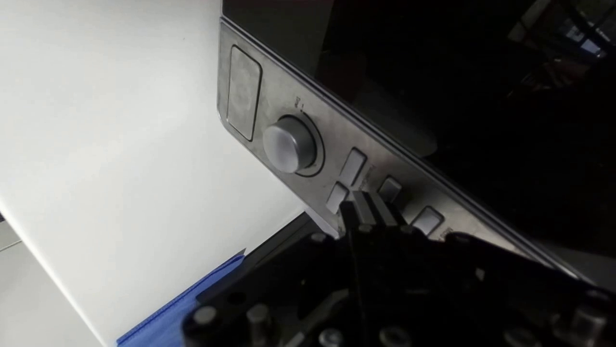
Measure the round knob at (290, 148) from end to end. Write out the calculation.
Physical span ≈ 3.0 cm
Edges: (276, 122), (302, 169)
Span in the image = √((302 − 276)² + (169 − 122)²) = 54 px
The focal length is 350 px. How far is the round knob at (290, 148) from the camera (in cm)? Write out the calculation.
Distance = focal length × physical span ÷ span in the image = 350 × 3.0 ÷ 54 = 19.4 cm
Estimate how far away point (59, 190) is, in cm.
21.8
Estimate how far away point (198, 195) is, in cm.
34.4
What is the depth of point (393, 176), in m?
0.17
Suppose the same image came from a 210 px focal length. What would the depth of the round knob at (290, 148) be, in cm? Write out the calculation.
Distance = focal length × physical span ÷ span in the image = 210 × 3.0 ÷ 54 = 11.7 cm
